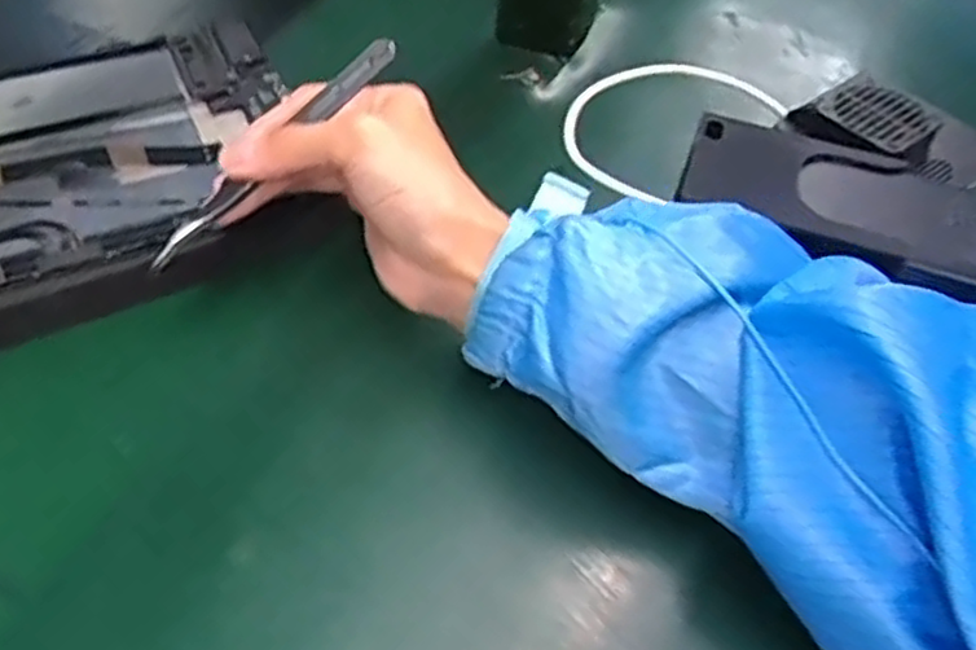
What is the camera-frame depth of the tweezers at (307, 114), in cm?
33.6
